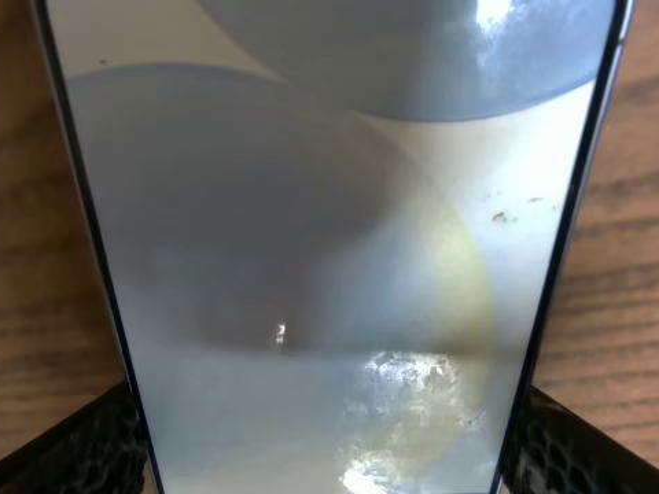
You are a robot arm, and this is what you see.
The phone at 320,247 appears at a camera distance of 3 in.
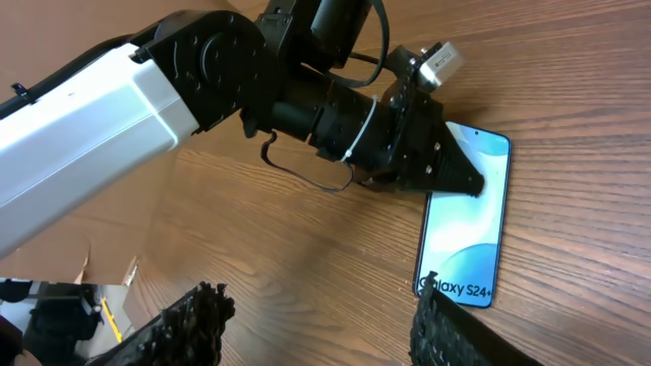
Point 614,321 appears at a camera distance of 10 in.
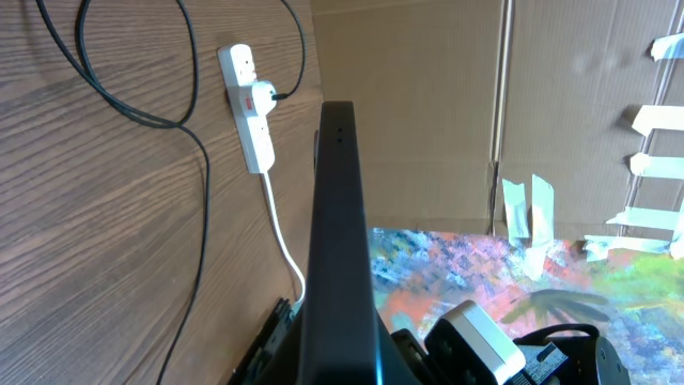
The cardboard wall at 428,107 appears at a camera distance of 34 in.
